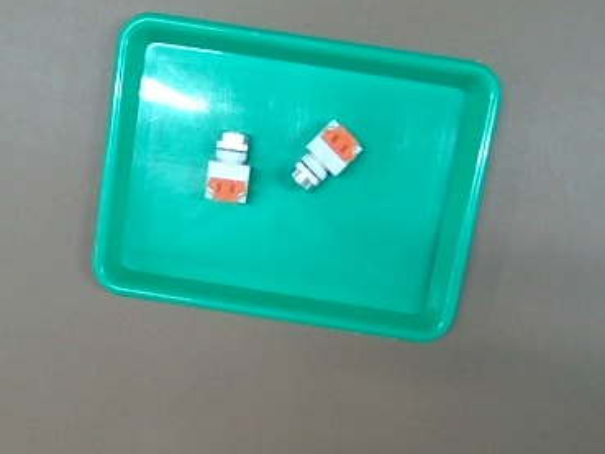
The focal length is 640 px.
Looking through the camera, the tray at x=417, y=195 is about 606mm away.
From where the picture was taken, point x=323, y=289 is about 611mm away.
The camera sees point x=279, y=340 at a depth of 614mm.
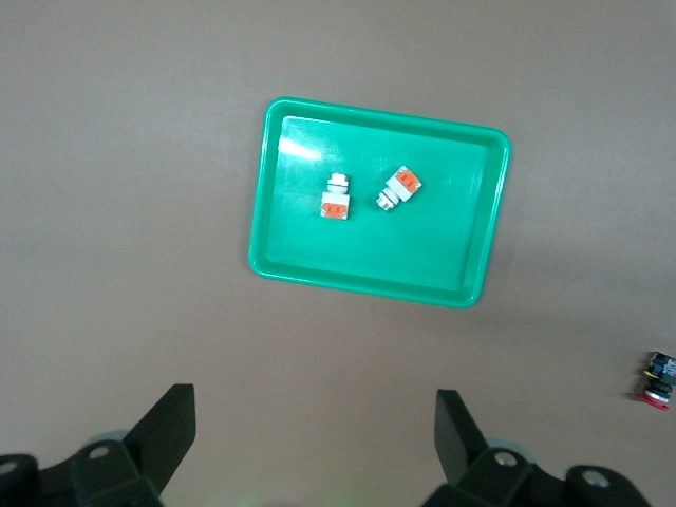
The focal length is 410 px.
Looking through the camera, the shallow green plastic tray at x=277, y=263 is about 613mm away.
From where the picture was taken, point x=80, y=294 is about 629mm away.
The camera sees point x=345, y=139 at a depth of 578mm.
